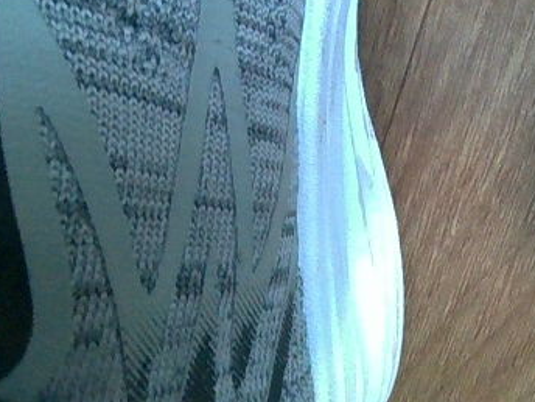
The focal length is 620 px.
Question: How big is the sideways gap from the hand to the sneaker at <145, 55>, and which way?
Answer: 1.1 in left.

